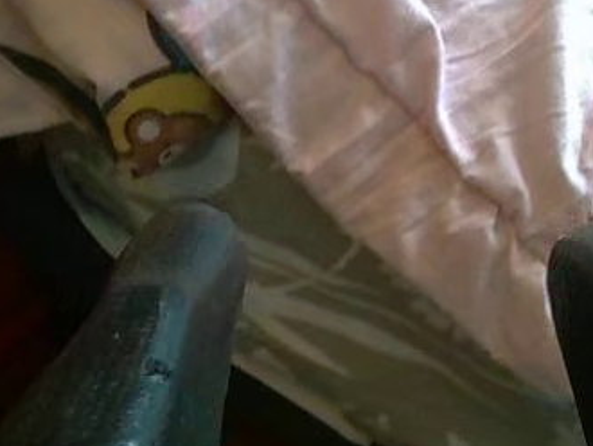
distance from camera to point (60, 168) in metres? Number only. 0.502
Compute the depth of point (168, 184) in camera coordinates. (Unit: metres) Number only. 0.398
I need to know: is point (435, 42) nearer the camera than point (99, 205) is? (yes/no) yes
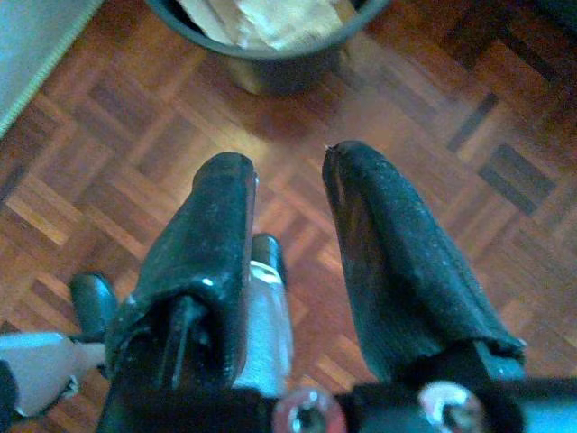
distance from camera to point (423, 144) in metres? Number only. 0.662
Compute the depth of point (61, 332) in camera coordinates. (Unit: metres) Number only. 0.692
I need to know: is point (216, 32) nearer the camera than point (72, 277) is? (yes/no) yes
